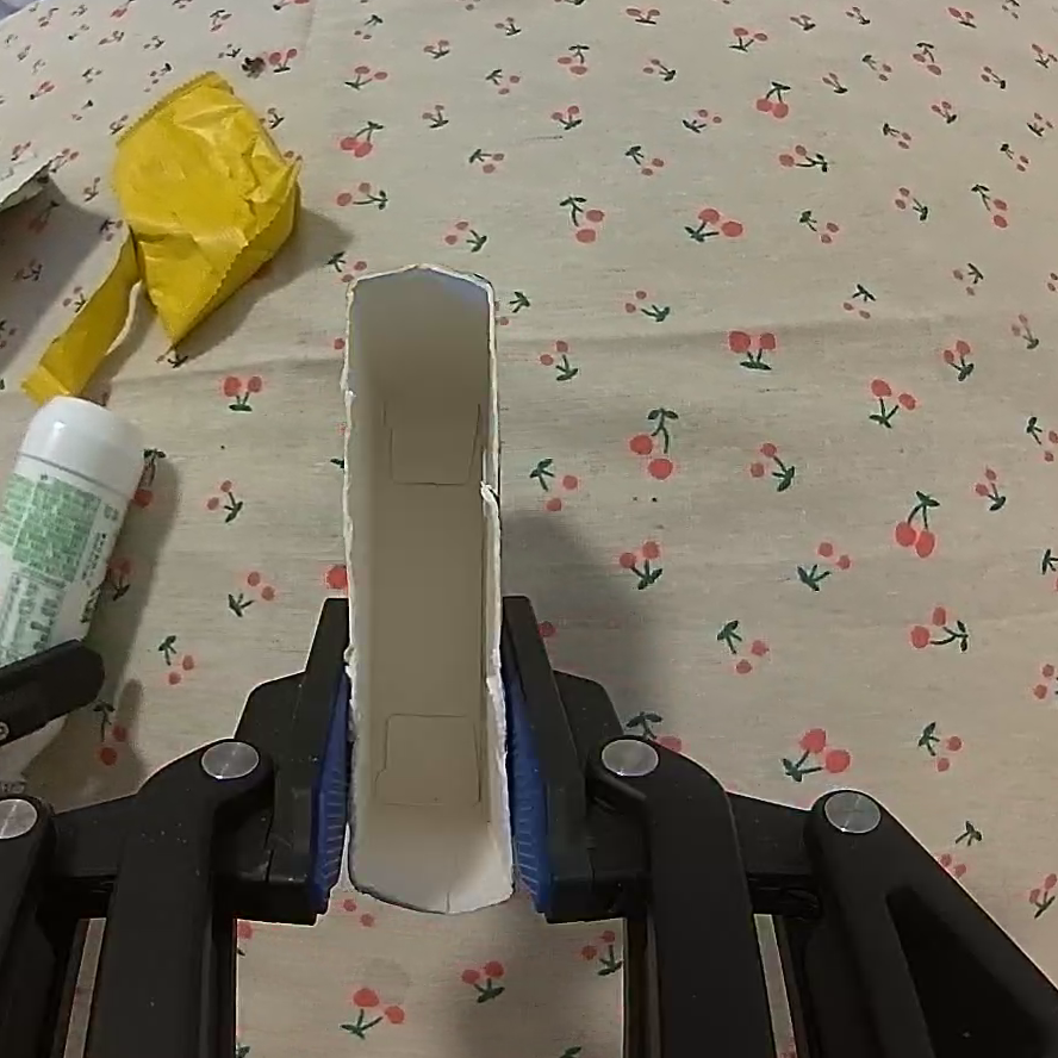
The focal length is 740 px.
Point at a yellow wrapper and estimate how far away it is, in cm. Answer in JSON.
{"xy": [209, 195], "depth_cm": 23.9}
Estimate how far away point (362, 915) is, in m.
0.15
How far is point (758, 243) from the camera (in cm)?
20.3
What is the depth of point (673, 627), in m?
0.17
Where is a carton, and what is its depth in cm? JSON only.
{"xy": [421, 330], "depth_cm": 10.4}
